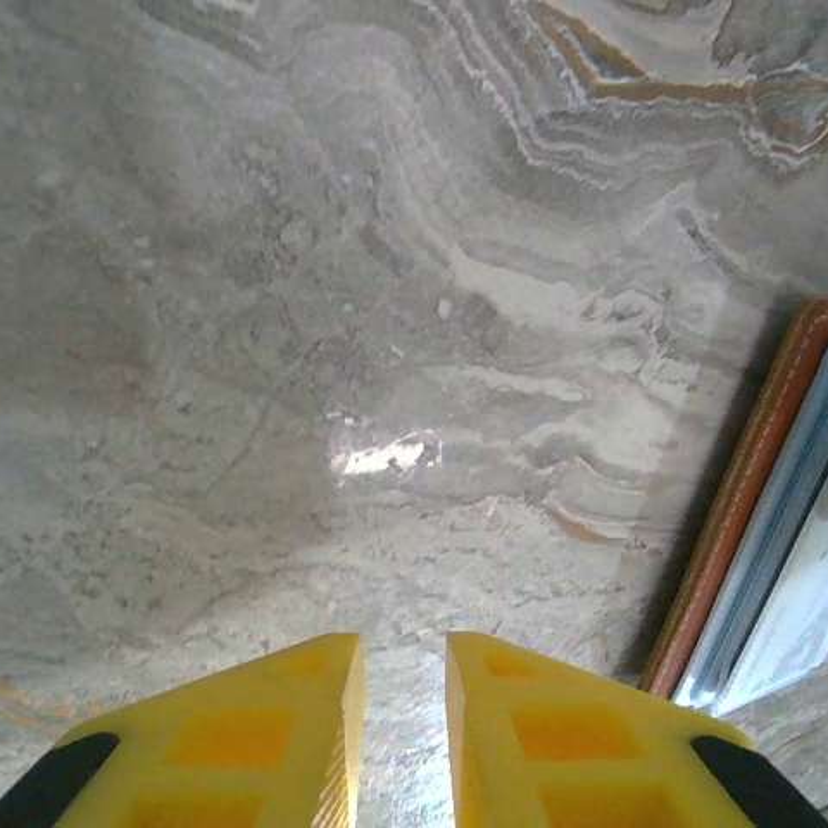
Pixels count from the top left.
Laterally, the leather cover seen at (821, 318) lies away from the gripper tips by 7.9 cm to the right.
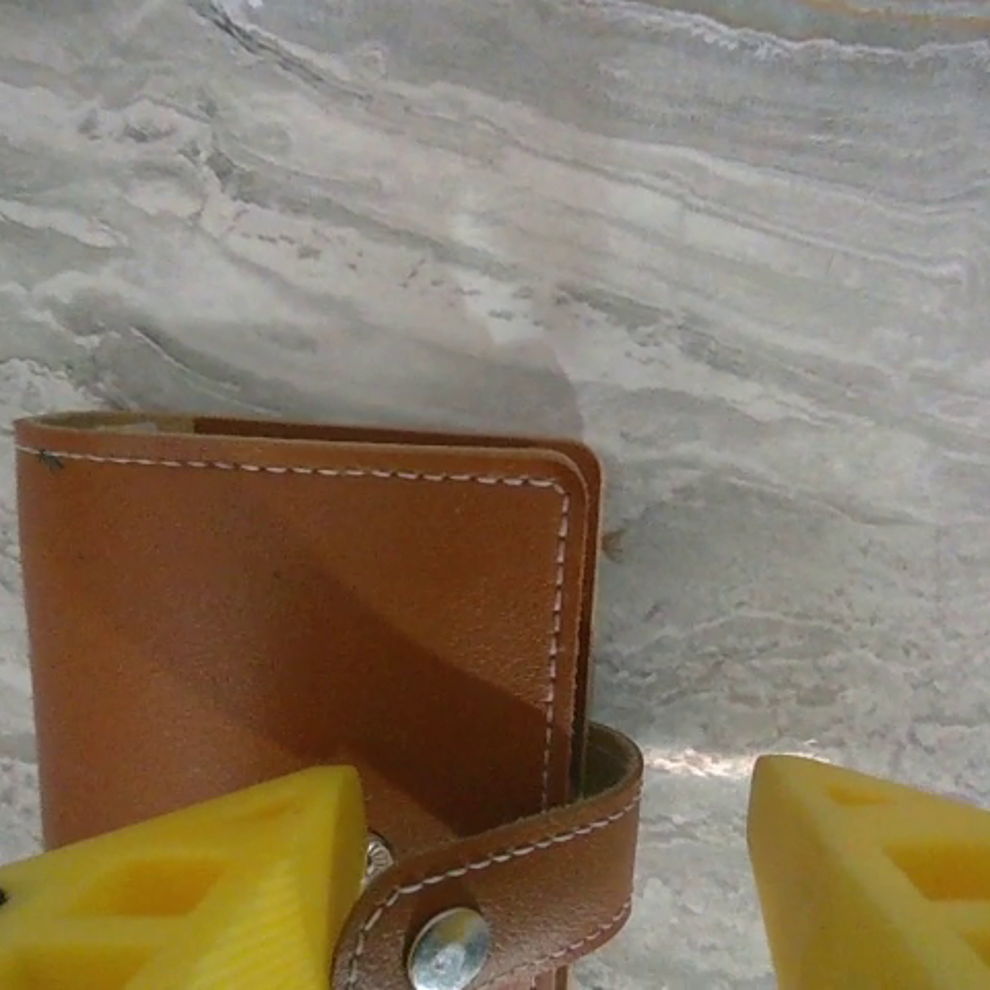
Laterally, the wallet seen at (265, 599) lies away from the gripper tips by 3.4 cm to the left.
